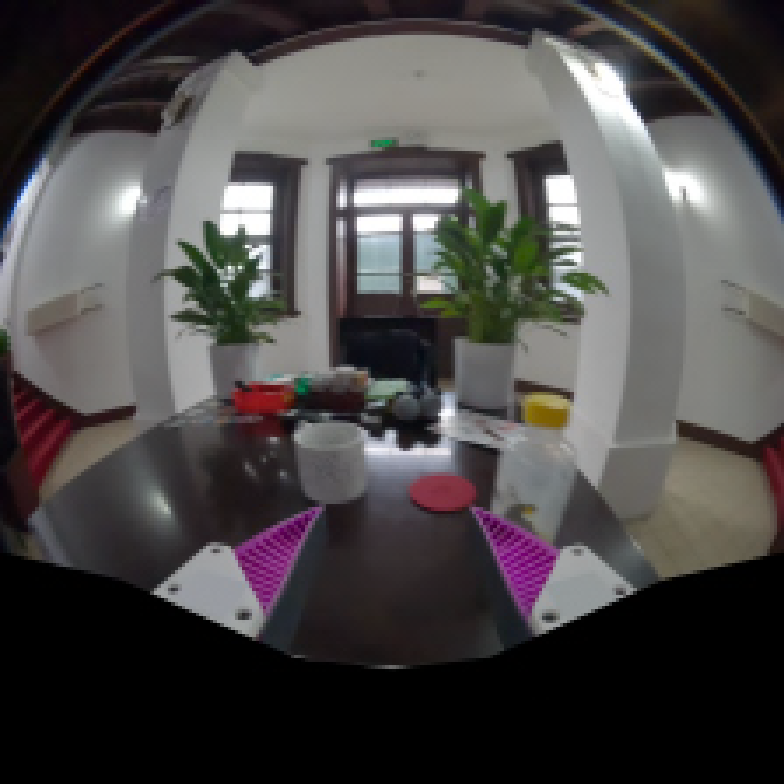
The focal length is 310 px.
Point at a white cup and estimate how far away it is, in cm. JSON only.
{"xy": [330, 460], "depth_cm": 34.4}
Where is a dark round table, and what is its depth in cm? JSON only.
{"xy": [211, 491], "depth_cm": 36.2}
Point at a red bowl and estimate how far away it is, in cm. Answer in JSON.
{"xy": [264, 400], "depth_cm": 66.2}
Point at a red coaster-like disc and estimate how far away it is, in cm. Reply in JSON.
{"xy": [442, 495], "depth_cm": 37.9}
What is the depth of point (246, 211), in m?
2.799
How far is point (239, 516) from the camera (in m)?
0.319
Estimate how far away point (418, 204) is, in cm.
323.2
